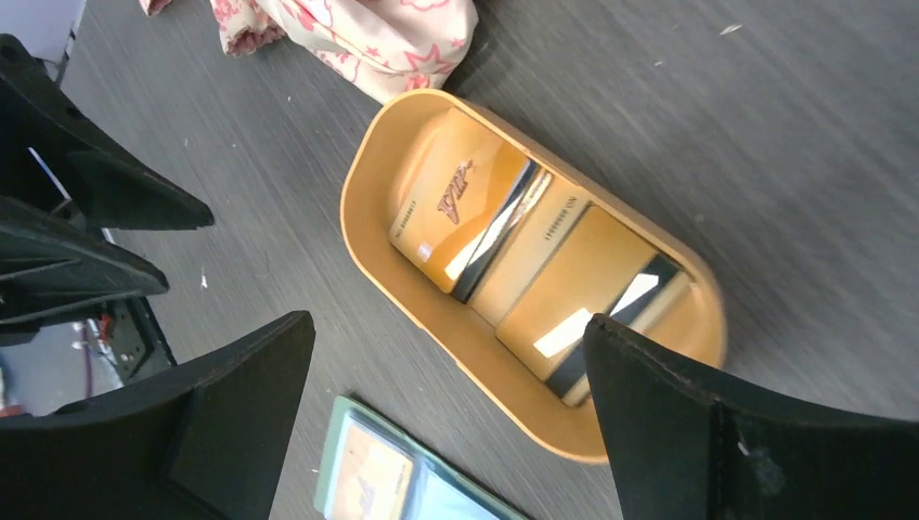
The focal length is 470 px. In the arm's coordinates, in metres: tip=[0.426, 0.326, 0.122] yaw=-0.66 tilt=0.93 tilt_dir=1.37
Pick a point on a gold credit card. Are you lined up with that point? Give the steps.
Gold credit card: at (470, 172)
Where the gripper would land if lowered straight down: (544, 290)
Error right in the picture ≈ -0.037 m
Error up in the picture ≈ 0.060 m
Picture right, in the arm's axes = (cos(yaw), sin(yaw)) = (cos(-0.66), sin(-0.66)) = (0.790, -0.613)
Picture up, in the arm's axes = (-sin(yaw), cos(yaw)) = (0.613, 0.790)
Move = error right × picture right + error up × picture up = -0.037 × (0.790, -0.613) + 0.060 × (0.613, 0.790) = (0.008, 0.070) m
Goal = tip + move = (0.426, 0.326) + (0.008, 0.070) = (0.434, 0.396) m
Distance to move = √(0.008² + 0.070²) = 0.070 m
Lined up (within 0.02 m)? 0.070 ≥ 0.02, so no
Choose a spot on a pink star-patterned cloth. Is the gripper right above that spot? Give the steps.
Pink star-patterned cloth: at (390, 42)
Where the gripper would land if lowered straight down: (544, 290)
Error right in the picture ≈ -0.057 m
Error up in the picture ≈ 0.114 m
Picture right, in the arm's axes = (cos(yaw), sin(yaw)) = (cos(-0.66), sin(-0.66)) = (0.790, -0.613)
Picture up, in the arm's axes = (-sin(yaw), cos(yaw)) = (0.613, 0.790)
Move = error right × picture right + error up × picture up = -0.057 × (0.790, -0.613) + 0.114 × (0.613, 0.790) = (0.025, 0.125) m
Goal = tip + move = (0.426, 0.326) + (0.025, 0.125) = (0.451, 0.451) m
Distance to move = √(0.025² + 0.125²) = 0.127 m
Lined up (within 0.02 m)? 0.127 ≥ 0.02, so no
